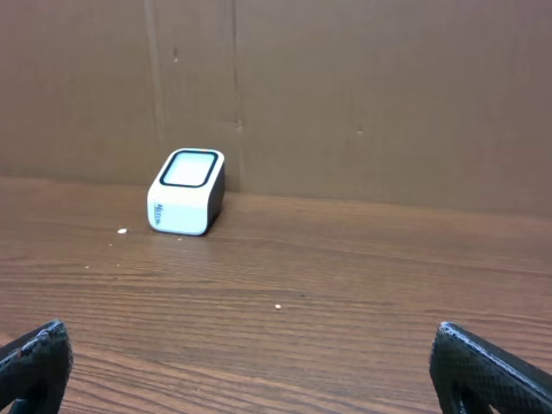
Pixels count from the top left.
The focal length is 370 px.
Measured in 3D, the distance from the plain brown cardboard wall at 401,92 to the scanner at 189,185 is 13.2in.
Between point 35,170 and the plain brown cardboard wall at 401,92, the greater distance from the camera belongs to point 35,170.
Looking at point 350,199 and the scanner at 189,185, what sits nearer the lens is the scanner at 189,185.
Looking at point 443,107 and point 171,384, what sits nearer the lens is point 171,384.
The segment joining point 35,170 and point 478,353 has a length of 33.5in.
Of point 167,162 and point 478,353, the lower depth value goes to point 478,353.
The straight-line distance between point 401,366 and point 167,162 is 16.1in.
